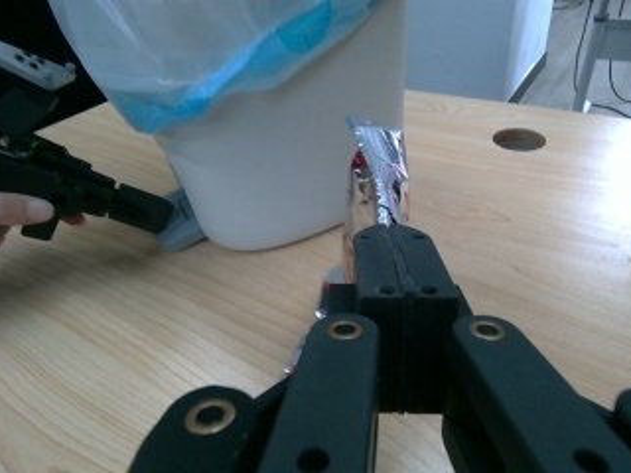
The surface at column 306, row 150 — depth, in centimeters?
~27.8 centimetres
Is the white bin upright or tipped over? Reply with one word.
Upright
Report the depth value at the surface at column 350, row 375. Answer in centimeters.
~6.0 centimetres
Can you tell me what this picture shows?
A black gripper holds a shiny foil wrapper over a wooden table, near a white bin with a plastic liner, while a hand is visible by another black device on the left.
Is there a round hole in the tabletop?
Yes, there is.
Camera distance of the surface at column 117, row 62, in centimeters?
~23.7 centimetres
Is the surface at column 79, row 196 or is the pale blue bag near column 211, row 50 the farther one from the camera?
The surface at column 79, row 196
